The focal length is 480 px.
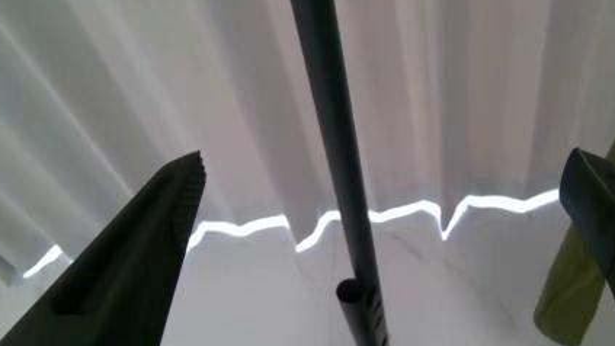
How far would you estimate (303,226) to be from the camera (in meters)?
1.311

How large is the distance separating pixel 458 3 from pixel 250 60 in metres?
0.430

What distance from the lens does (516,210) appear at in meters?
1.227

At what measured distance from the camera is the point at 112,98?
43.12 inches

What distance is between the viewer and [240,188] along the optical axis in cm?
130.3

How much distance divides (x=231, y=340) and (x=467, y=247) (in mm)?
635

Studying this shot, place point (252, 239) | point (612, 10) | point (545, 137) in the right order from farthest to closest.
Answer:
point (252, 239), point (545, 137), point (612, 10)

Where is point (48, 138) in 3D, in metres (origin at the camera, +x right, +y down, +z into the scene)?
(-0.601, -0.079, 1.144)

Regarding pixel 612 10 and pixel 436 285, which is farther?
pixel 436 285

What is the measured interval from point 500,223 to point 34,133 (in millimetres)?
1168

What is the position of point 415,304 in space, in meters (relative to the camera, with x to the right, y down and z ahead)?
(0.261, 0.318, 1.112)

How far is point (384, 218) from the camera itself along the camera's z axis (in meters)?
1.309

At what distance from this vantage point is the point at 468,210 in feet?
4.134

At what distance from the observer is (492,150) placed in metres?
1.136

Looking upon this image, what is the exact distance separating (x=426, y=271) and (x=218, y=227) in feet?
2.018

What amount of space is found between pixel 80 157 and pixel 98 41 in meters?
0.328

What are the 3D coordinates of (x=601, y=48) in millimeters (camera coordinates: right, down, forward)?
(597, -253, 907)

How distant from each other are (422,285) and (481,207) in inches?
11.46

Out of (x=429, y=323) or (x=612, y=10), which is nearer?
(x=612, y=10)

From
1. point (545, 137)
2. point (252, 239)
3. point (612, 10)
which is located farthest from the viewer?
point (252, 239)

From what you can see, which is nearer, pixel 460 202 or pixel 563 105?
pixel 563 105

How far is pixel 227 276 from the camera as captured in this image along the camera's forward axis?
4.239 feet

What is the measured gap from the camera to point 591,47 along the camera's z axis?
90.8 cm
